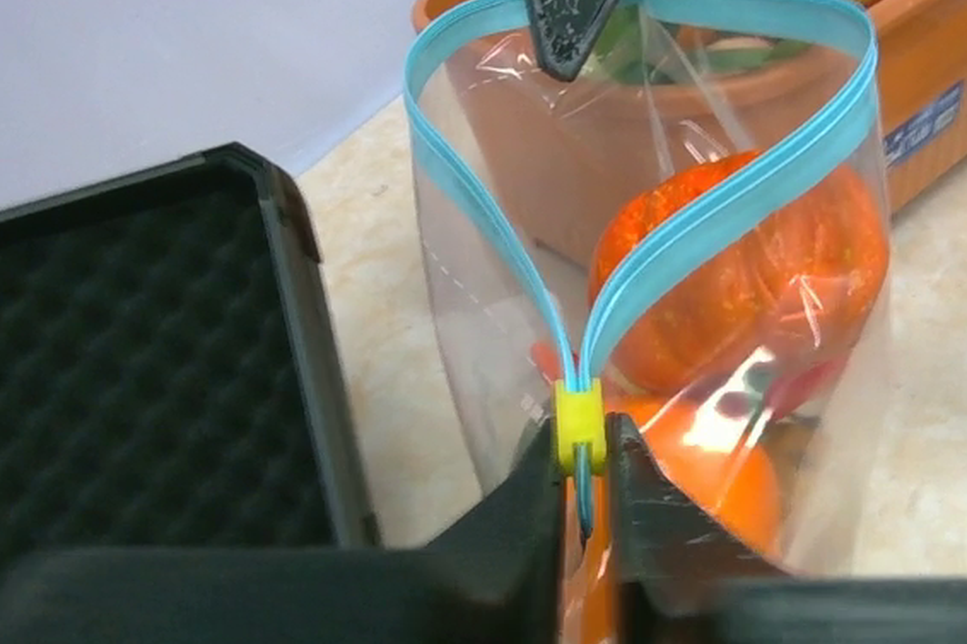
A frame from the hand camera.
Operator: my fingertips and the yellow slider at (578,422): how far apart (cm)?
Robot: 2.2 cm.
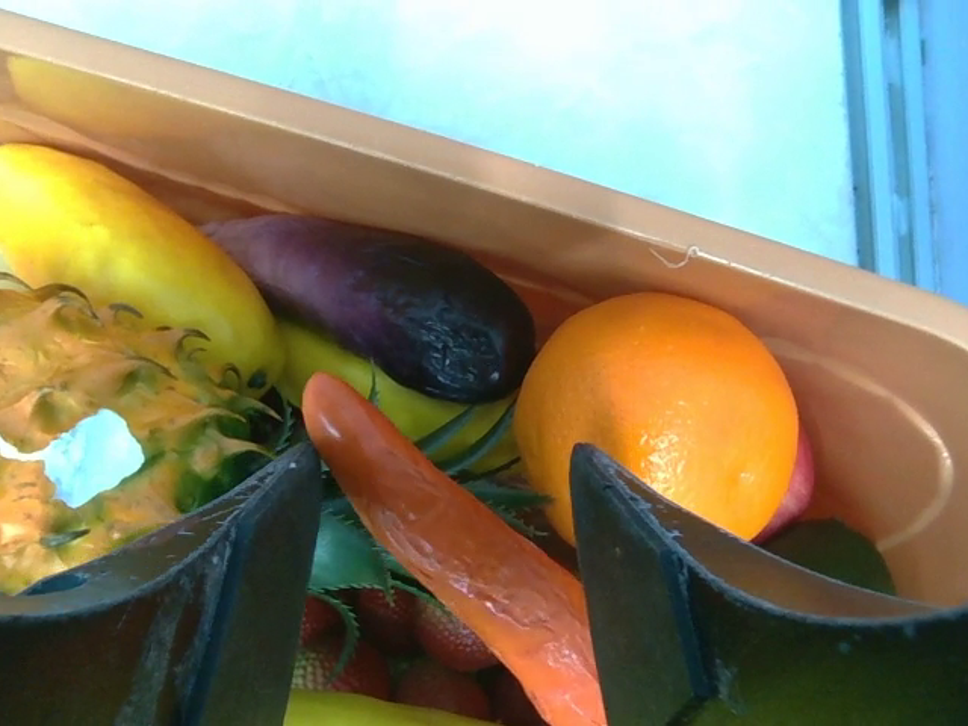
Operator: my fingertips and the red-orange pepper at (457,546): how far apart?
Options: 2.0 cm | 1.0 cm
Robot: 2.0 cm
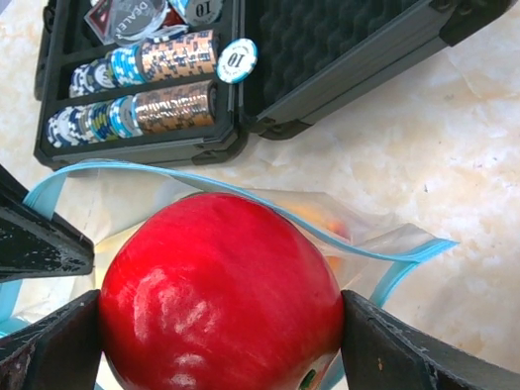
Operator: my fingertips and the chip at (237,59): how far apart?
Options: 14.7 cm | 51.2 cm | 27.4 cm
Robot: 27.4 cm
